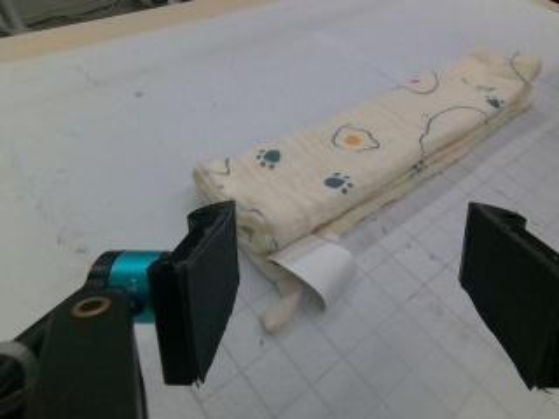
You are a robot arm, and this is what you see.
Q: Give the depth of point <191, 54> relative to the camera. I need it in centimetres. A rough figure will do.
A: 34 cm
Q: Give the depth of the cloth at pixel <364, 166> relative to the camera. I need it in centimetres. A rough figure will do.
A: 22 cm
Q: Give the depth of point <67, 88> relative to the camera. I need it in centimetres. A rough figure will do.
A: 30 cm
Q: Give the depth of point <119, 294> relative to the camera. I need it in centimetres. A rough figure will do.
A: 7 cm
Q: Give the depth of point <467, 161> relative to the camera. I need it in centimetres. A rough figure will do.
A: 26 cm
Q: Give the depth of point <189, 25> relative to the camera. I need it in centimetres. A rough figure will do.
A: 38 cm
Q: Please tell me the depth of point <98, 276> as seen from the camera. I need it in centimetres. A rough figure will do.
A: 8 cm
Q: How much distance lies between point <191, 54> and the cloth at pixel <364, 166>, point to point? I need it in centimetres. A rough figure will do.
A: 21 cm
